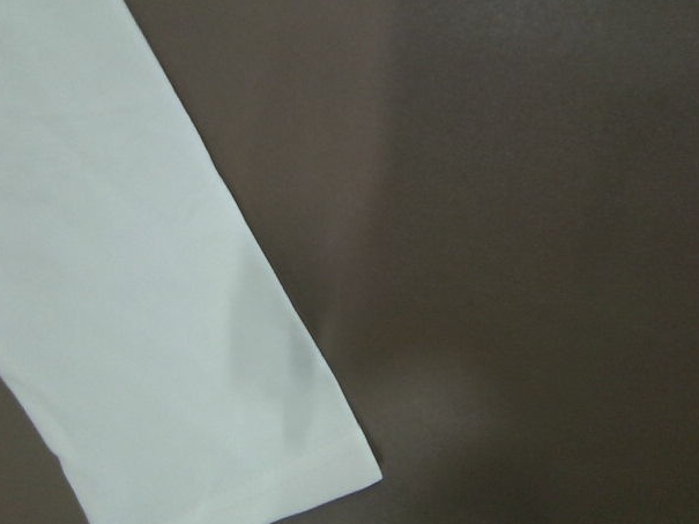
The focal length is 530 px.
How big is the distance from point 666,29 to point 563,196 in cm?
5.9

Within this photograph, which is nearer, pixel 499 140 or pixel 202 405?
pixel 499 140

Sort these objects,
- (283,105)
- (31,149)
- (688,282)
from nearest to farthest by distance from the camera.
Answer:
(688,282) < (283,105) < (31,149)

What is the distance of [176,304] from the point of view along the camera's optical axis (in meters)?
0.204

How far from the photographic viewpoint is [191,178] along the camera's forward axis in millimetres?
199

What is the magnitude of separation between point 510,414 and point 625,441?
0.123 feet

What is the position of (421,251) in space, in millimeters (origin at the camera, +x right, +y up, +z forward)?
(25, 4, 184)

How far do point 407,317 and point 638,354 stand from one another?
76 millimetres

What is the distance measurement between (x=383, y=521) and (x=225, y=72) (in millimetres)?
173

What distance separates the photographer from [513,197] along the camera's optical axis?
0.577 feet

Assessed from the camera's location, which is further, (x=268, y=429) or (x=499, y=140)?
(x=268, y=429)

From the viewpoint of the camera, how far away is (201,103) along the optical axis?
196mm

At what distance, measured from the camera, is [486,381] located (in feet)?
0.598

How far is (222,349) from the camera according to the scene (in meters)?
0.201

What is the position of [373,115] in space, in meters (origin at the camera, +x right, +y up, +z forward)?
(0.008, 0.050, 0.183)

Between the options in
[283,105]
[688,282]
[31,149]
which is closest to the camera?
[688,282]

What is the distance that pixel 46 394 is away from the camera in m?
0.219

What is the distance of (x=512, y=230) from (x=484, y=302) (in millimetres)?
26

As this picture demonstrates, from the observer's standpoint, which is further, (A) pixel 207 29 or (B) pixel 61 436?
(B) pixel 61 436

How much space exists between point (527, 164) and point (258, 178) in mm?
93

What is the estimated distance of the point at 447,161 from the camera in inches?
7.06

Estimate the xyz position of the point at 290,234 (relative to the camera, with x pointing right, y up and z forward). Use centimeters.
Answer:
(-2.1, 1.0, 19.3)

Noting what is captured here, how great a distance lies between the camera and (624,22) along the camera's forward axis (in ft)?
0.540
